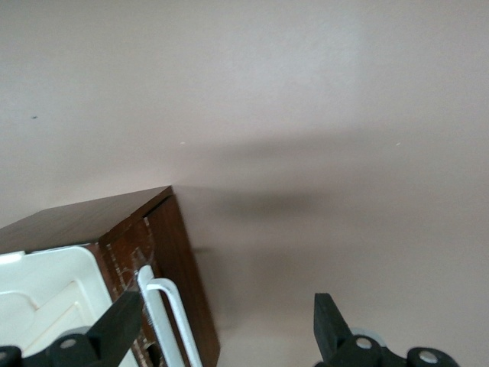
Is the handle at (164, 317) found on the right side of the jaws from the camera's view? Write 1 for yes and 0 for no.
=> 0
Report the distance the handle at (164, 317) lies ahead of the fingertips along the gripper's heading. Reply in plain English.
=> Projected onto the approach axis, the distance from the fingertips to the handle at (164, 317) comes to 19.9cm.
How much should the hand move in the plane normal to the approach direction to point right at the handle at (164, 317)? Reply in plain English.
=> In the gripper's own frame, pointing the fingers straight at the handle at (164, 317) calls for a shift of 9.4cm to the left and 15.2cm down.
